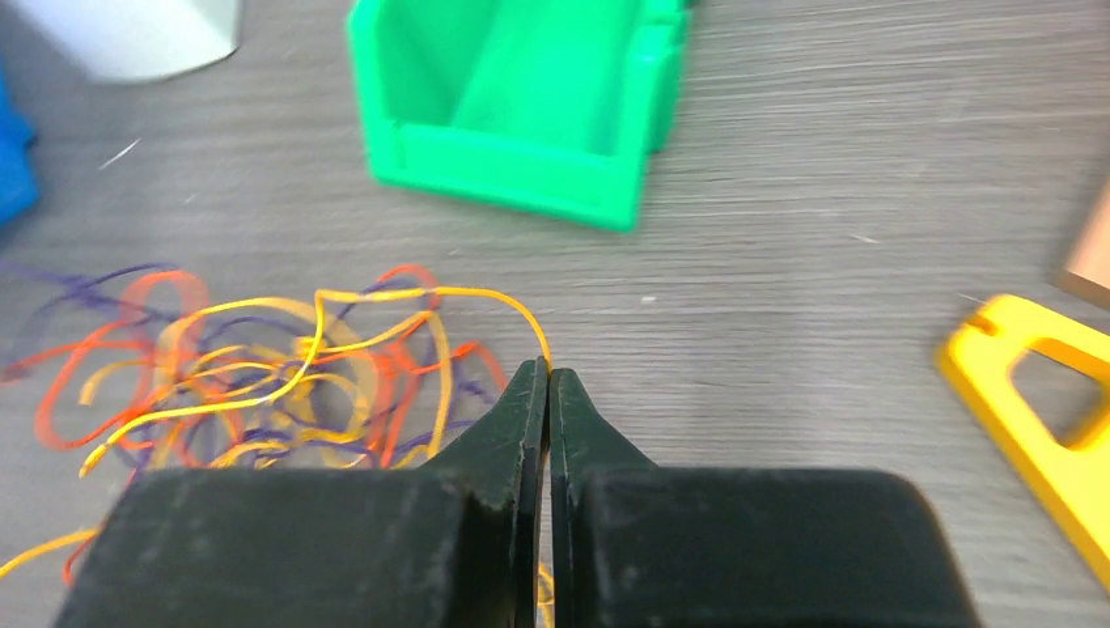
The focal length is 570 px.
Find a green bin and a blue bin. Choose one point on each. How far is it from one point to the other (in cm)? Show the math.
Green bin: pixel (519, 90), depth ≈ 28.6 cm
Blue bin: pixel (17, 182), depth ≈ 29.6 cm
Offset in the image plane ≈ 26.9 cm
Depth offset = 29.6 − 28.6 = 1.0 cm
Distance = √(offset in the image plane² + depth offset²) = √(26.9² + 1.0²) = 26.9 cm
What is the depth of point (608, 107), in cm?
27.5
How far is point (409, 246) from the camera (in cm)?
27.3
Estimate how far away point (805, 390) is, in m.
0.226
